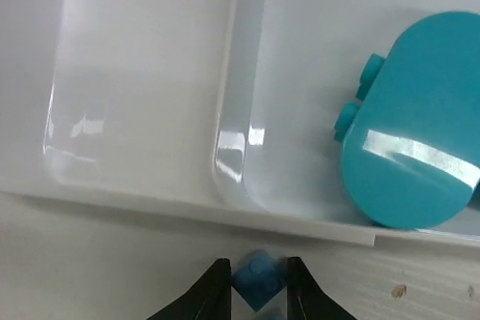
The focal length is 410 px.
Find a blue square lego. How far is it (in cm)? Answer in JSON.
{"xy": [257, 281], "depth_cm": 14.9}
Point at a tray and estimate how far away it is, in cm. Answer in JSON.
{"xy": [99, 68], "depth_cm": 16.3}
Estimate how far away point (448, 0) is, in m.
0.14
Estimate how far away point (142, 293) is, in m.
0.16
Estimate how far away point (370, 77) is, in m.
0.12
